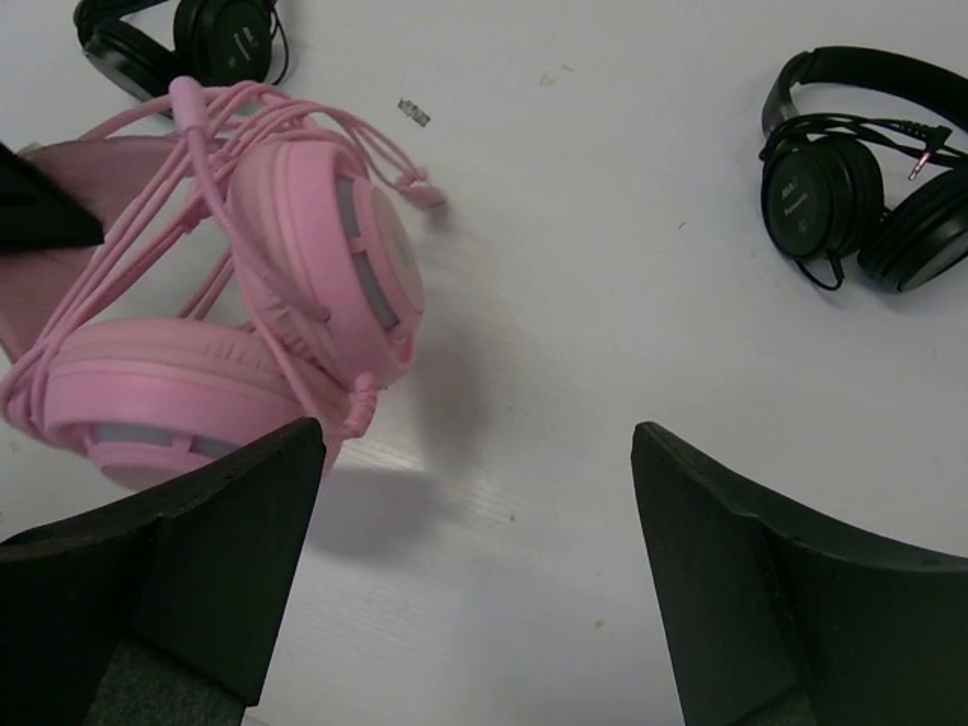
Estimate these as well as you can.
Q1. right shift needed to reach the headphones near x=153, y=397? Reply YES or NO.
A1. NO.

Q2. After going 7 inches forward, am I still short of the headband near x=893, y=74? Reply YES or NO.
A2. YES.

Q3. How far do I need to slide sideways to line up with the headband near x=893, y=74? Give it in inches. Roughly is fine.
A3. Right by 10 inches.

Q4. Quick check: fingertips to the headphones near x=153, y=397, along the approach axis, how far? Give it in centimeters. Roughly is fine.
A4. 3 centimeters.

